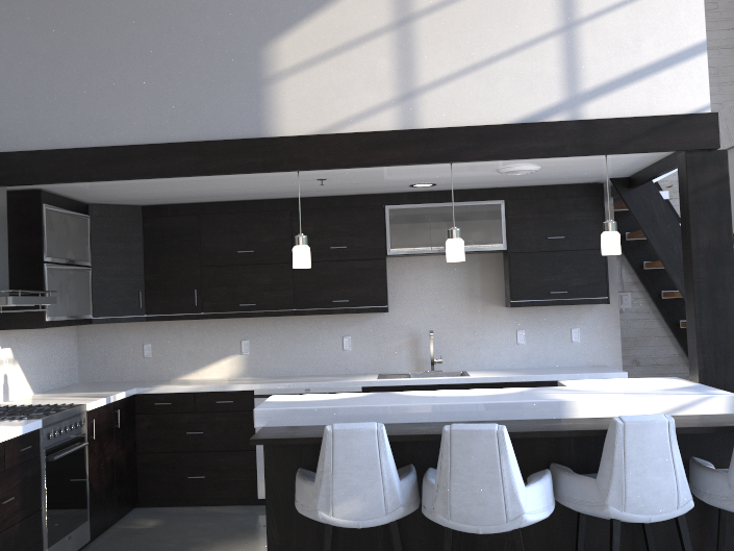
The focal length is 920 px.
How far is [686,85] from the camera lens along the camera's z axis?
5.04 metres

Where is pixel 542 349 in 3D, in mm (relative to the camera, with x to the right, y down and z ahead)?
(1377, 579, 7342)

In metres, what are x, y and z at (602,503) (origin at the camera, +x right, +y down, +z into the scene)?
(0.98, 0.95, 3.92)

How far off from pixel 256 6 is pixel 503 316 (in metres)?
3.34

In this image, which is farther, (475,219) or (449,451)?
(475,219)

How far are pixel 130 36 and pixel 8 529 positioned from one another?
2732 mm

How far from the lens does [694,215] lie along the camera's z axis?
5.02 meters

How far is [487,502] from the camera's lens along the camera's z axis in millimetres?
3769

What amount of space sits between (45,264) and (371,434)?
2.99 metres

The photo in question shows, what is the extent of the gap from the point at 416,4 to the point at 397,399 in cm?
217

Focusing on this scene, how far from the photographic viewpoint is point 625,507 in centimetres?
389

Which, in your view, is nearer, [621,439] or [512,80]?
[621,439]

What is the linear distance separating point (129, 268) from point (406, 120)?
2.95 m

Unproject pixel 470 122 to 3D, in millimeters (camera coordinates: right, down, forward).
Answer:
(563, -839, 5080)

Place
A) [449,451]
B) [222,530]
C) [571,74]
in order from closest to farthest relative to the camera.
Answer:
1. [449,451]
2. [571,74]
3. [222,530]

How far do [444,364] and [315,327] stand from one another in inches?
41.7

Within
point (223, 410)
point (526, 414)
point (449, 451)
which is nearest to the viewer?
point (449, 451)

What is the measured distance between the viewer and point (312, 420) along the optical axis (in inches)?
177

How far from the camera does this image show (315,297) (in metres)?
7.09

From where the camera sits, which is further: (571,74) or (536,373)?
(536,373)

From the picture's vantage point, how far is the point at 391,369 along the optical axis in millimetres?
7382

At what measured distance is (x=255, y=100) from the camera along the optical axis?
16.8ft

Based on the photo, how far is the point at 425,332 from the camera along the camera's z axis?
7.38 meters
